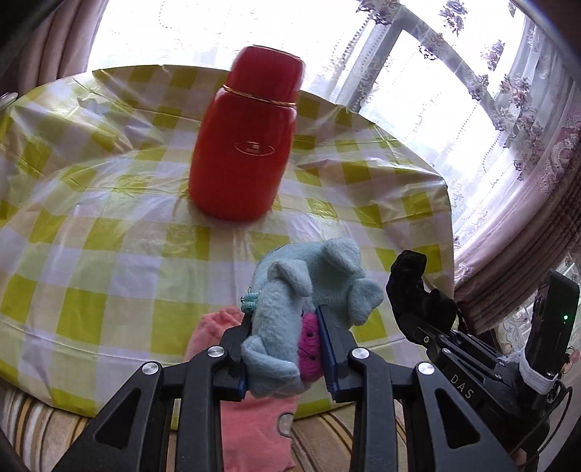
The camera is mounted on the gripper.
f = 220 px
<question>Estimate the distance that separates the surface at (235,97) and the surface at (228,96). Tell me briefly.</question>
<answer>roughly 0.9 cm</answer>
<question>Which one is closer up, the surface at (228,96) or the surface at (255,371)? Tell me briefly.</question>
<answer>It looks like the surface at (255,371) is nearer.</answer>
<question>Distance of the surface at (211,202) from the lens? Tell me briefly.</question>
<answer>Depth: 27.7 cm.</answer>
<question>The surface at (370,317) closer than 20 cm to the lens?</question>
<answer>No</answer>
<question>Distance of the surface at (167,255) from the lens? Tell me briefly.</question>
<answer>Its depth is about 23.0 cm.</answer>
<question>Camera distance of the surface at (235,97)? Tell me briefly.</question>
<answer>20.1 cm from the camera.</answer>
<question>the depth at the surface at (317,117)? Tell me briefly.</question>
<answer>Approximately 50.3 cm.</answer>
